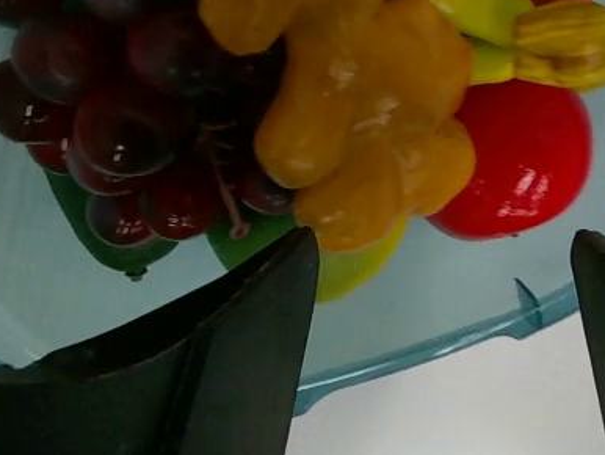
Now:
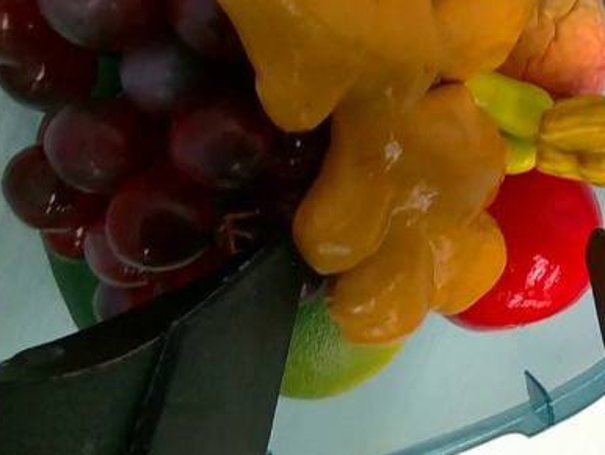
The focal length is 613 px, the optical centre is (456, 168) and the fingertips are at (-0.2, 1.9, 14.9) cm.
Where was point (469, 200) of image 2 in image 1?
[432, 110]
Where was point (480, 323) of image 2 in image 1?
[469, 232]
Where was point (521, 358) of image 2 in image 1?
[510, 265]
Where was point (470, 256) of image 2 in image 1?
[438, 163]
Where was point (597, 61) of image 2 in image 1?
out of view
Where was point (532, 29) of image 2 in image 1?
out of view
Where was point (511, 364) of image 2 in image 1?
[501, 271]
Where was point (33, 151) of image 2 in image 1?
[5, 65]
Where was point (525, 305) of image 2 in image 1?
[513, 214]
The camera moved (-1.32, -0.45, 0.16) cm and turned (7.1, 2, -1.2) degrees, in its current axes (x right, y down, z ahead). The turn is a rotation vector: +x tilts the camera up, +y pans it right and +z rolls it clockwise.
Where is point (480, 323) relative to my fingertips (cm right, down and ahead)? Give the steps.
Match in image 1: (469, 232)
Lens distortion: small
With the camera's turn undone = (469, 232) rotated by (-7.1, -2, 1.2) degrees = (445, 310)
Shift in x = 445 - 480 = -35 px
Pixels from centre = 445 - 456 = -11 px
Depth = (focal length * move right - pixels from centre * move ahead) / shift = (613 * (-1.32) - (-11) * 0.16) / (-35) = (-809.16 - (-1.76)) / (-35) = -807.4 / (-35) = 23.1 cm
Right of the camera = (x - centre x) * depth / focal length = (480 - 456) * 23.1 / 613 = 0.9 cm
Down from the camera = (y - centre y) * depth / focal length = (323 - 168) * 23.1 / 613 = 5.8 cm
From the fingertips = (right, down, depth) - fingertips = (0.9, 5.8, 23.1) - (-0.2, 1.9, 14.9) = (1.1, 3.9, 8.2) cm
Between the fingers? no
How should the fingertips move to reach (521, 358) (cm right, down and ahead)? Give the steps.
Match in image 1: (510, 265)
Lens distortion: small
With the camera's turn undone = (510, 265) rotated by (-7.1, -2, 1.2) degrees = (487, 345)
Shift in x = 487 - 521 = -34 px
Pixels from centre = 487 - 456 = 31 px
Depth = (focal length * move right - pixels from centre * move ahead) / shift = (613 * (-1.32) - 31 * 0.16) / (-34) = (-809.16 - 4.96) / (-34) = -814.12 / (-34) = 23.9 cm
Right of the camera = (x - centre x) * depth / focal length = (521 - 456) * 23.9 / 613 = 2.5 cm
Down from the camera = (y - centre y) * depth / focal length = (358 - 168) * 23.9 / 613 = 7.4 cm
From the fingertips = (right, down, depth) - fingertips = (2.5, 7.4, 23.9) - (-0.2, 1.9, 14.9) = (2.7, 5.5, 9.0) cm
Between the fingers? no
